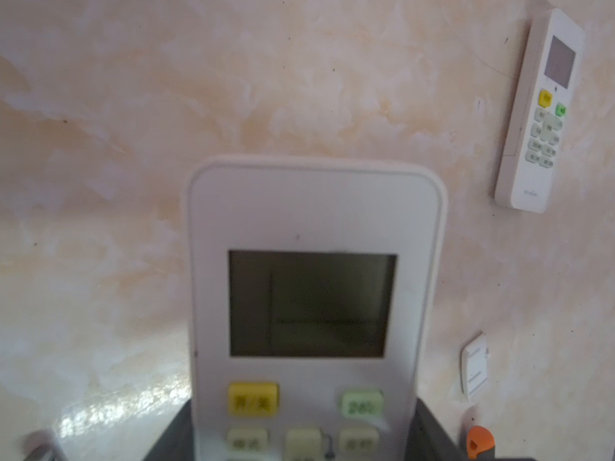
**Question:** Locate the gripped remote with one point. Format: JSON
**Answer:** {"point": [316, 215]}

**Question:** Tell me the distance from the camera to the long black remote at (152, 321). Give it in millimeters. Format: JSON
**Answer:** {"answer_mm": null}

